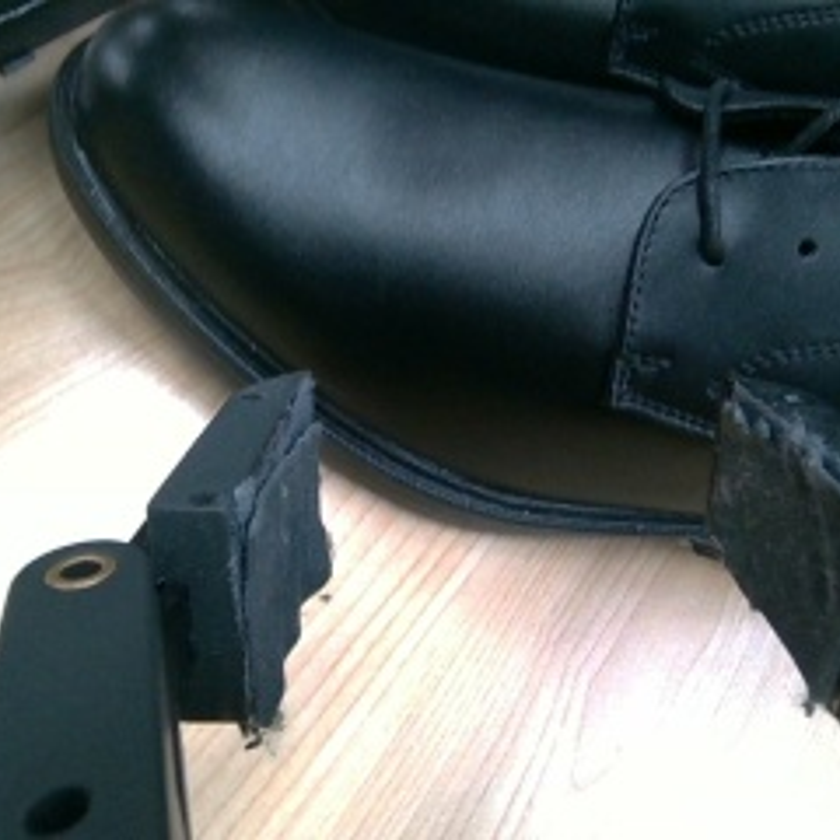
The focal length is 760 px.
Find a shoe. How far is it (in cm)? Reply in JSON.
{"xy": [537, 253], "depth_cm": 15.5}
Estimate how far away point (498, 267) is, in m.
0.156
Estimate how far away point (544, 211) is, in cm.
15.5
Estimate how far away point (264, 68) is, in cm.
16.3
